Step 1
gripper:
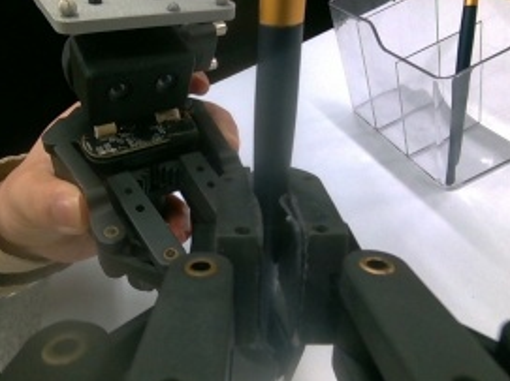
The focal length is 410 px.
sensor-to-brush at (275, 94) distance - 8.1 centimetres
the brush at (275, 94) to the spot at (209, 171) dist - 8.3 centimetres
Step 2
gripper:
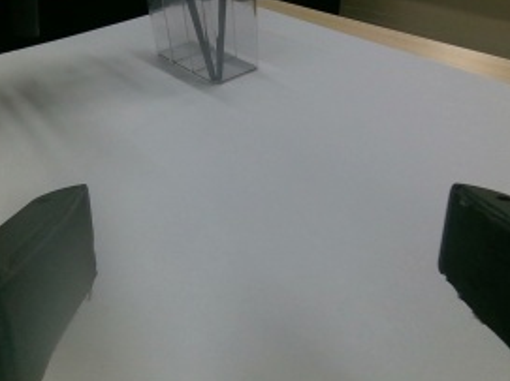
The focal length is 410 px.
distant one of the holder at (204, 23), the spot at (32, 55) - the spot at (32, 55)
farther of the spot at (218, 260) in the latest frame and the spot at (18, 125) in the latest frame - the spot at (18, 125) in the latest frame
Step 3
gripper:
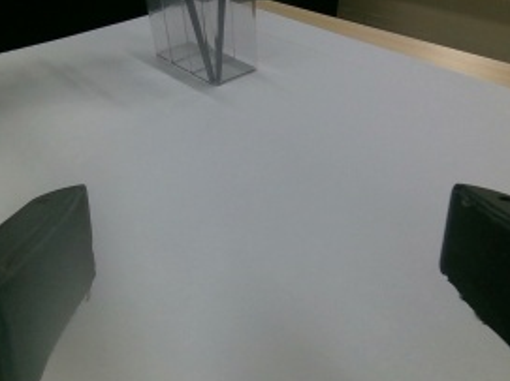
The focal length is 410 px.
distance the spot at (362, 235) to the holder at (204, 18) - 24.6 centimetres
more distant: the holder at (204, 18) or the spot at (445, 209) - the holder at (204, 18)
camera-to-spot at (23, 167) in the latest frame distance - 31.3 centimetres
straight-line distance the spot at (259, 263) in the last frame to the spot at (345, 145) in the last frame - 13.4 centimetres
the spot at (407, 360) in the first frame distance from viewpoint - 5.0 centimetres
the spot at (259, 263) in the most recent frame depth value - 23.1 centimetres
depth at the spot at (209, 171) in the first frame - 16.1 centimetres
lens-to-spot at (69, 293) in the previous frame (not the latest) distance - 8.0 centimetres
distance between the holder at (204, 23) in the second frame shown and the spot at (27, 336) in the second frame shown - 35.3 centimetres
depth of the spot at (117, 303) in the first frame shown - 29.2 centimetres
